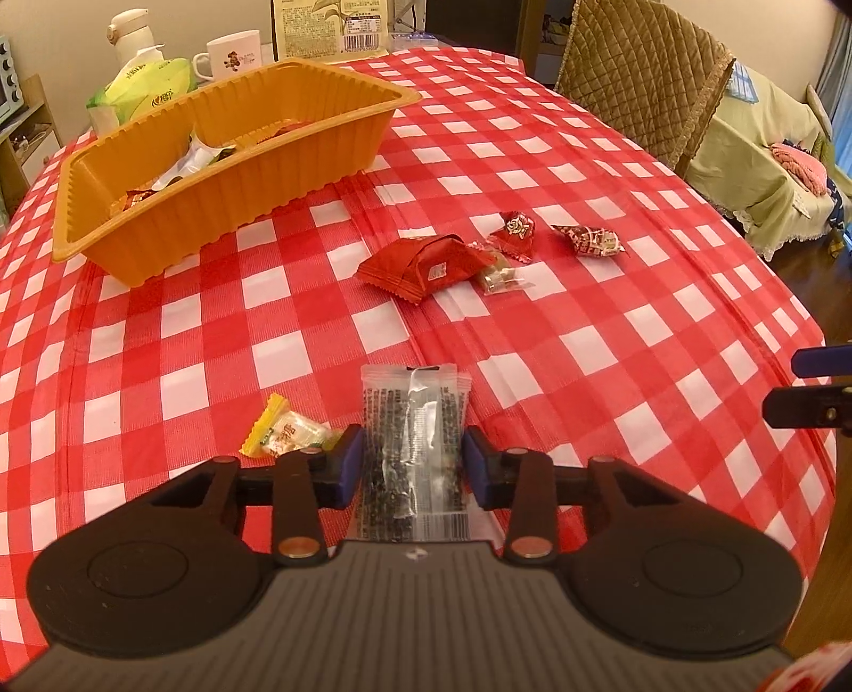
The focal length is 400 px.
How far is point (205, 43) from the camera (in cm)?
85.6
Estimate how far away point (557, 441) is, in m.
0.172
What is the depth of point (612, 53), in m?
0.672
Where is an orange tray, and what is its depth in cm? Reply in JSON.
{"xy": [107, 234], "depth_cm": 17.1}
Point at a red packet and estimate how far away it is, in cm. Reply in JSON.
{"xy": [412, 268], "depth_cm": 20.2}
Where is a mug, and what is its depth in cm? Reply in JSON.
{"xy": [232, 54], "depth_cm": 41.9}
